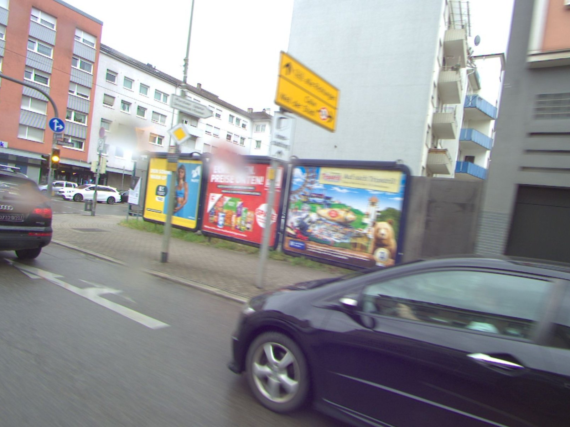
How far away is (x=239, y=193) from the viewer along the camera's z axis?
1223 centimetres

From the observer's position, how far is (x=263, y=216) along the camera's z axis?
1154 centimetres

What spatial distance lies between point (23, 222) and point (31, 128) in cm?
3771

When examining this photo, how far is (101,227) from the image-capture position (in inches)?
589

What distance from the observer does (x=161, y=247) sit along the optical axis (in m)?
11.4

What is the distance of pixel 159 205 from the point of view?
15095 mm

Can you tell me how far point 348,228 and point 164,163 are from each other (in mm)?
9040

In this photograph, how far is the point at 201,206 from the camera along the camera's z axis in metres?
13.5

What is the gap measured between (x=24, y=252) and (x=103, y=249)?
10.9 feet

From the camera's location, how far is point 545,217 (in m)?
7.16

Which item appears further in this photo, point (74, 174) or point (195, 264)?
point (74, 174)

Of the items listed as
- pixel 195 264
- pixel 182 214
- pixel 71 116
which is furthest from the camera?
pixel 71 116

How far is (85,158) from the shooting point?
136ft

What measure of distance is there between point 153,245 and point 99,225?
5665mm

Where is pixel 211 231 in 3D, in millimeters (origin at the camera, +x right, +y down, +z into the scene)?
(-2649, 642, 12997)

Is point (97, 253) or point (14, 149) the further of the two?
point (14, 149)

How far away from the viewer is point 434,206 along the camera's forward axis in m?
8.31

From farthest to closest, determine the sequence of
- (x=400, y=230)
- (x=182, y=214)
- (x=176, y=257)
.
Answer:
(x=182, y=214), (x=176, y=257), (x=400, y=230)

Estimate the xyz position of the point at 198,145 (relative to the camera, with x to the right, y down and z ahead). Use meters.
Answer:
(-13.03, -9.90, 54.50)

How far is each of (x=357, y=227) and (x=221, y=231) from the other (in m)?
5.35

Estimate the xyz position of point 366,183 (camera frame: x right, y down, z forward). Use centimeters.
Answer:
(218, -77, 935)

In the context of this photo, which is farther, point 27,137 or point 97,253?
point 27,137

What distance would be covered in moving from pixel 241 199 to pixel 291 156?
5.27m
